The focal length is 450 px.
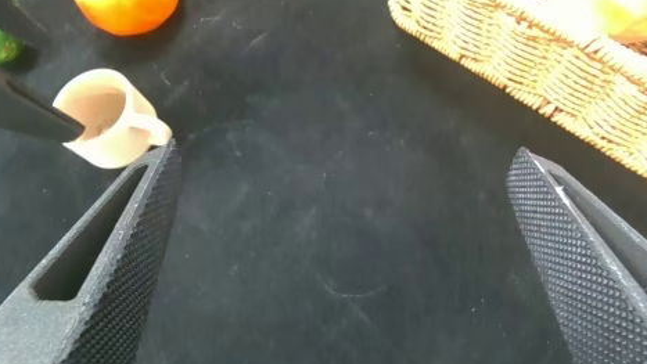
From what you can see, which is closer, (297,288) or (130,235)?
(130,235)

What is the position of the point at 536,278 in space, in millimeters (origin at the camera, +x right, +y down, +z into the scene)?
(107, 49, 228)

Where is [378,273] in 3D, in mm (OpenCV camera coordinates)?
(30, 49, 244)

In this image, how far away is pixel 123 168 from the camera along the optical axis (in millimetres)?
297

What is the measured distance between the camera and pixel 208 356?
0.242 meters

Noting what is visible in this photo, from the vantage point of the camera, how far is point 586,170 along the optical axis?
244 mm

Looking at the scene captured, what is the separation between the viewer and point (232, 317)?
0.813ft

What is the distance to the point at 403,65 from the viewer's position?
285 mm

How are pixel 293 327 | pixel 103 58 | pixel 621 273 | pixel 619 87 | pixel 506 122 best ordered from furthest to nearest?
pixel 103 58
pixel 506 122
pixel 293 327
pixel 619 87
pixel 621 273

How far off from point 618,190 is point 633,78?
7.0 cm

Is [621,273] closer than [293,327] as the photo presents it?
Yes

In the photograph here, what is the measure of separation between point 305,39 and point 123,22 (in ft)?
0.418

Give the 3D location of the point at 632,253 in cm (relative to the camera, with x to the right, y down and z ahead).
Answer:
(5.7, 1.3, 8.4)

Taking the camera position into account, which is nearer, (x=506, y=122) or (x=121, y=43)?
(x=506, y=122)

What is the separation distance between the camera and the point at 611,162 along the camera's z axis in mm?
243

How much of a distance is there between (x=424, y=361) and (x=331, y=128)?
141mm

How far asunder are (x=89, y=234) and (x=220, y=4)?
279 mm

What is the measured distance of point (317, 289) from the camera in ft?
0.806

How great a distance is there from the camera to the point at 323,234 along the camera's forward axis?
25.6cm

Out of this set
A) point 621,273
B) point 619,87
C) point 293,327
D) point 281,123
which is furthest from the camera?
point 281,123

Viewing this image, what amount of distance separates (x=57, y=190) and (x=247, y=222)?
0.139m

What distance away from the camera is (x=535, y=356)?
21.8cm

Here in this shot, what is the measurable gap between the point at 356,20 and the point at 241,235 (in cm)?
16.3
